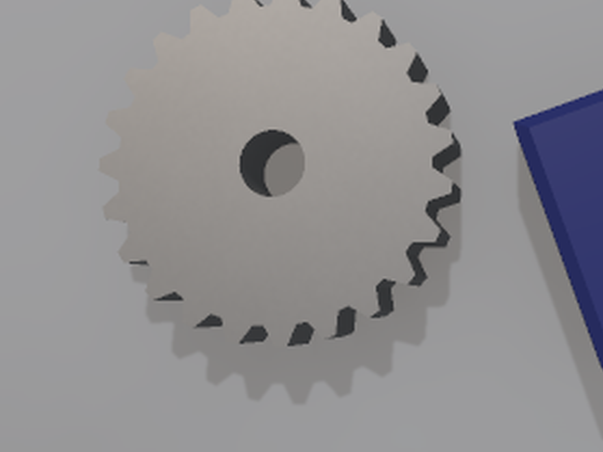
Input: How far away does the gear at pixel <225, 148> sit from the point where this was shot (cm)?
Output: Roughly 13.2 cm from the viewpoint.
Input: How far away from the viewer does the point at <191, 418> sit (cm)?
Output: I'd say 14.2 cm.
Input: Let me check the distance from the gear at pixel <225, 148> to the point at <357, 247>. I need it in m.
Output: Roughly 0.018 m in a straight line.
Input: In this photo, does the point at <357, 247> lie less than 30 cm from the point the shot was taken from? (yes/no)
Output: yes
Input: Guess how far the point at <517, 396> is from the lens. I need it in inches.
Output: It's 5.3 in away.
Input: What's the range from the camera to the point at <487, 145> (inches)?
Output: 5.4 in, roughly.
